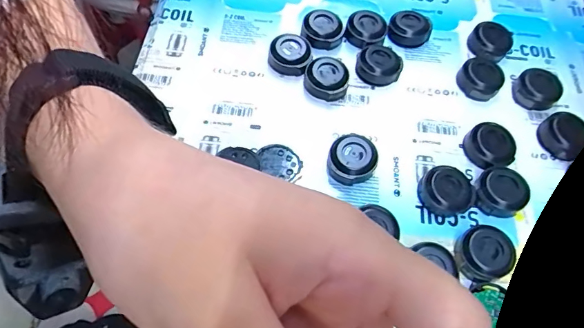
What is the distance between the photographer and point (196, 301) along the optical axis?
0.089 metres

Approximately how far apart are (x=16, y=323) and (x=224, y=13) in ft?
0.785

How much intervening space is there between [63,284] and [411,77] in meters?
0.250

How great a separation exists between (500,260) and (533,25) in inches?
8.43

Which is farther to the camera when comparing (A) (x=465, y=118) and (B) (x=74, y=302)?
(A) (x=465, y=118)

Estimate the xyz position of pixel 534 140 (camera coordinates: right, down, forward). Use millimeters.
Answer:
(162, -15, 289)

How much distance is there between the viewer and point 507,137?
0.898ft

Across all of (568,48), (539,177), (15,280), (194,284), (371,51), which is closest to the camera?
(194,284)

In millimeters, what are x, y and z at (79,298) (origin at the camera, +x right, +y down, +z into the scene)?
(-84, 53, 172)

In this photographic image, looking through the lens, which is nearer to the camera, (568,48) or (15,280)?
(15,280)

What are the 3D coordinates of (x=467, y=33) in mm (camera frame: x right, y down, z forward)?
(136, -101, 336)

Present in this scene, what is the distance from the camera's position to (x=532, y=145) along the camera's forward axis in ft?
0.942

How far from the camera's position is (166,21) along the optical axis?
0.323m

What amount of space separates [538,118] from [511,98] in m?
0.023

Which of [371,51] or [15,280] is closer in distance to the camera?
[15,280]

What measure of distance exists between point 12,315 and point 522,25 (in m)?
0.390

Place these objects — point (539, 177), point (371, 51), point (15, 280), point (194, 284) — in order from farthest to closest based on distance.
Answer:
point (371, 51) > point (539, 177) > point (15, 280) > point (194, 284)

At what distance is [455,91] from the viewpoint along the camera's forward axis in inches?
12.05

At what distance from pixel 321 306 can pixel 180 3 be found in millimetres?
289

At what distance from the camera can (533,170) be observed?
0.276m

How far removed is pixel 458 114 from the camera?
298 millimetres

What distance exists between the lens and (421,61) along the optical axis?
322 mm

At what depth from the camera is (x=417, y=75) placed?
0.312 meters
